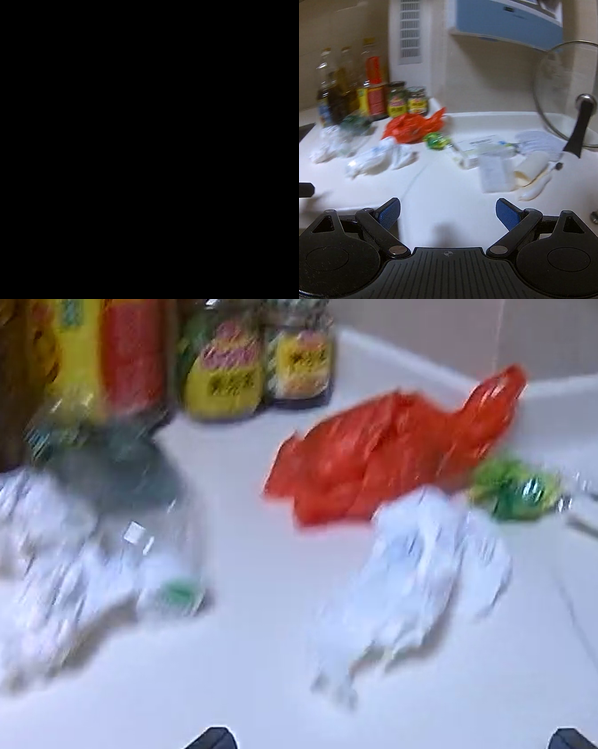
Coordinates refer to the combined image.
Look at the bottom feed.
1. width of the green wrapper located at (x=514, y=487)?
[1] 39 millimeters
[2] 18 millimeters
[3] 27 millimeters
1
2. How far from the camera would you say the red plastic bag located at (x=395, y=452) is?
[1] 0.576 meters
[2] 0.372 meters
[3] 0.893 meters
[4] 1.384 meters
2
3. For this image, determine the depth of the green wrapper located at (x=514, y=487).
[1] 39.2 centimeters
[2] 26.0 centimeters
1
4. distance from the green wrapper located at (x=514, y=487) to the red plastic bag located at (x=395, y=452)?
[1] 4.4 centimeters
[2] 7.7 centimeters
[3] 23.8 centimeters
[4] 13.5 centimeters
2
